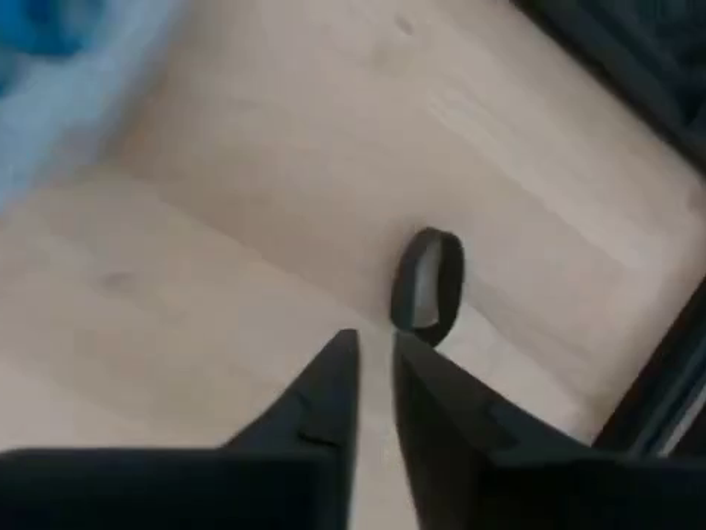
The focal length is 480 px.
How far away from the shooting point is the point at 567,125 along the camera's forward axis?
0.239m

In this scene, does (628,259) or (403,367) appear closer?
(403,367)

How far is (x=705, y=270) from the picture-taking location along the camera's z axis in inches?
10.84

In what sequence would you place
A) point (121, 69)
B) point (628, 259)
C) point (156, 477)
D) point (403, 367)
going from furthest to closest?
point (628, 259) → point (121, 69) → point (403, 367) → point (156, 477)

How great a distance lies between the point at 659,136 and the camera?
251 millimetres

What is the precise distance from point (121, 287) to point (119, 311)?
0.010 metres

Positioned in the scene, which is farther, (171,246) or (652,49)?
(652,49)

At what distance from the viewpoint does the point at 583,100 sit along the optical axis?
238mm

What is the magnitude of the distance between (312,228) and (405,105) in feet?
0.228

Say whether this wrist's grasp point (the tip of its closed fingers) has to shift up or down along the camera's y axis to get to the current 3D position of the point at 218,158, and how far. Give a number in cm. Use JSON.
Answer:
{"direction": "up", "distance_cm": 6.4}

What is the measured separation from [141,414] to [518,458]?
19.8 cm

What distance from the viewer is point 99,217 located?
0.633 feet

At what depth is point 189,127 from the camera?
196mm

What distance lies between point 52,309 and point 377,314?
0.142 metres

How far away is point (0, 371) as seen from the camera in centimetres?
19.3

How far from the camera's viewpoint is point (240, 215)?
0.207 meters

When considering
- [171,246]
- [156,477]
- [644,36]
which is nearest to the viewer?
[156,477]

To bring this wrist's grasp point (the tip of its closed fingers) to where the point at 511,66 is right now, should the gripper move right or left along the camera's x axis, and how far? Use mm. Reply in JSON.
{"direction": "right", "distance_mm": 67}

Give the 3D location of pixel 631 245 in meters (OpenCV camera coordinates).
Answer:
(0.149, -0.011, 0.260)

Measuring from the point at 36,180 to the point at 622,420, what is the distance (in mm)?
315

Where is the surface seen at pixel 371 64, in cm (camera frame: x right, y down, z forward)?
(0.8, -8.8, 21.0)

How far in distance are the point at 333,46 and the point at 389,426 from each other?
0.182 metres

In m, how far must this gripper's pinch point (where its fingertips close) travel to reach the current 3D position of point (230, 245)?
0.119

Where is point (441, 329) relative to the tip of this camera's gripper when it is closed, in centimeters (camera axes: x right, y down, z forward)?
(3.6, 1.2, 12.4)

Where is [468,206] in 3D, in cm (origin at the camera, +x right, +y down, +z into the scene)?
(5.5, -2.8, 23.3)

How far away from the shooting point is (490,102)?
22.7cm
